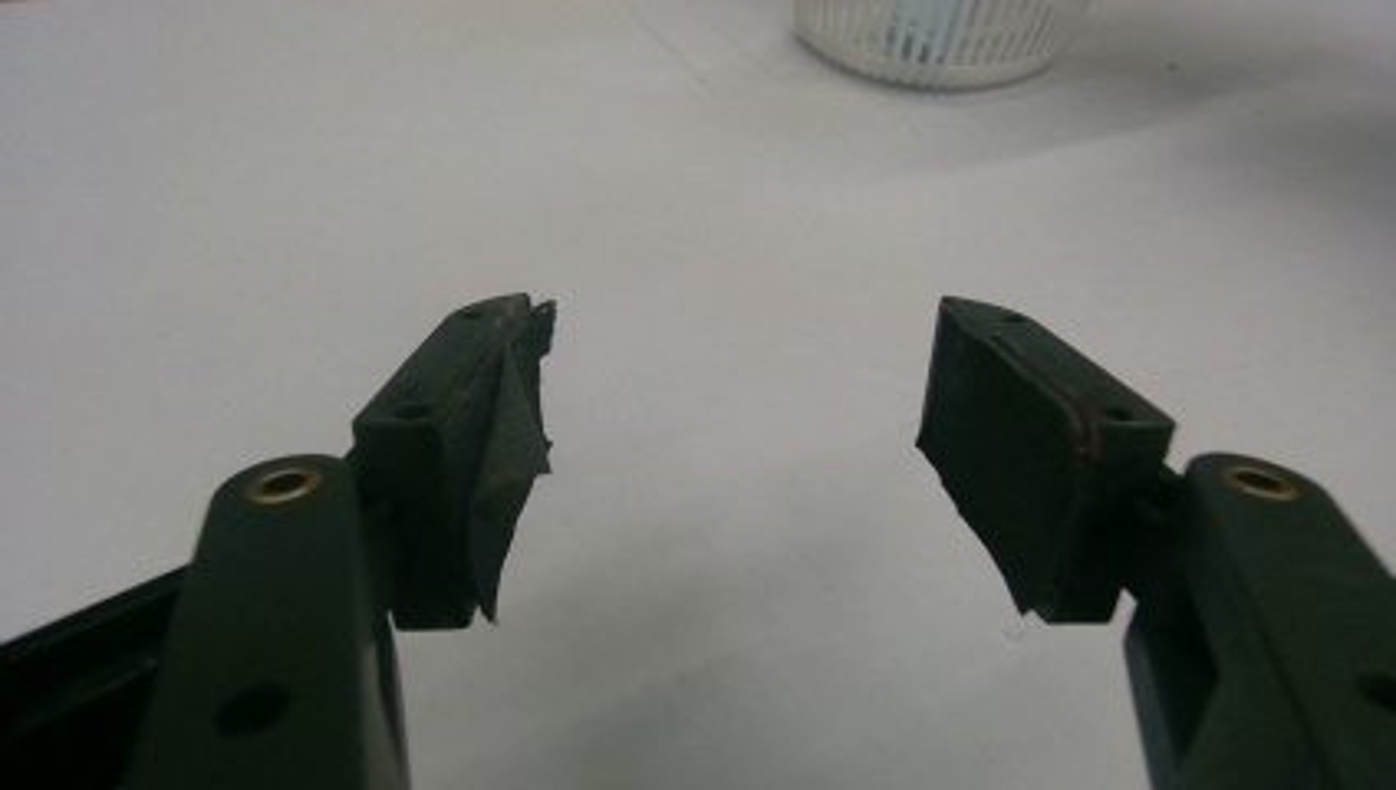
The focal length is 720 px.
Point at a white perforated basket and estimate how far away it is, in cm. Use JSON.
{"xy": [946, 44], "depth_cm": 27.6}
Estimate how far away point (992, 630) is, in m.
0.143
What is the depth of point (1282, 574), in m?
0.061
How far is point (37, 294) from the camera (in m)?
0.186
